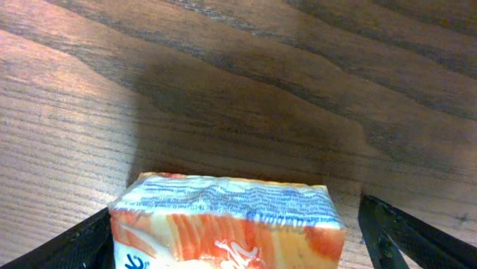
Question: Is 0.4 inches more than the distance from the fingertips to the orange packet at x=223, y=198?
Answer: No.

